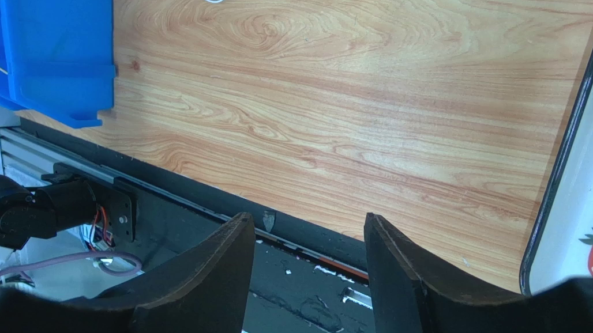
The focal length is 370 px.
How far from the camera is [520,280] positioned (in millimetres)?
238

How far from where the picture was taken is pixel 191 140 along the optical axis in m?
0.418

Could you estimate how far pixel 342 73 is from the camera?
0.302 m

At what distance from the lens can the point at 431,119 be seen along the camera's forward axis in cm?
26.9

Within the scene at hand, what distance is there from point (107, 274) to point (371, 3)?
1.752ft

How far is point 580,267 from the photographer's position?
0.750 feet

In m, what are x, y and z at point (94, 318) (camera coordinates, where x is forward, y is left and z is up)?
(0.046, 0.025, -0.019)

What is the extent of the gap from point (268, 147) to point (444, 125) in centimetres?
16.3

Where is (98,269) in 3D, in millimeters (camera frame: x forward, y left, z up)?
(582, 307, -161)

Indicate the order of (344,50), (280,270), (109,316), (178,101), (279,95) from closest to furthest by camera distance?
(109,316)
(344,50)
(279,95)
(280,270)
(178,101)

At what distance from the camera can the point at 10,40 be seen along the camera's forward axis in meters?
0.361

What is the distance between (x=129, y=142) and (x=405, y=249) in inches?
18.00

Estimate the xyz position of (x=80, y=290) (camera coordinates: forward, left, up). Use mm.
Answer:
(635, 367, -211)

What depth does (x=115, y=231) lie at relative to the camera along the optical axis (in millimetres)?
526

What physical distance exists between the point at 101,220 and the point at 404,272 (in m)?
0.552

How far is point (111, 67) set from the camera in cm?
45.7

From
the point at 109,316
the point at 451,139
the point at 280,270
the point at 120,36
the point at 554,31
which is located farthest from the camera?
the point at 120,36

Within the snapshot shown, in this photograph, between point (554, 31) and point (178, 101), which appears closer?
point (554, 31)

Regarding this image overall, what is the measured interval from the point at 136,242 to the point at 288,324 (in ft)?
0.832

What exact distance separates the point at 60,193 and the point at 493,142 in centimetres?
50.8

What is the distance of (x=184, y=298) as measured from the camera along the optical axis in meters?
0.071

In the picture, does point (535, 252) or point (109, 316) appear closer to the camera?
point (109, 316)

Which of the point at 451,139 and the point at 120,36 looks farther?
the point at 120,36
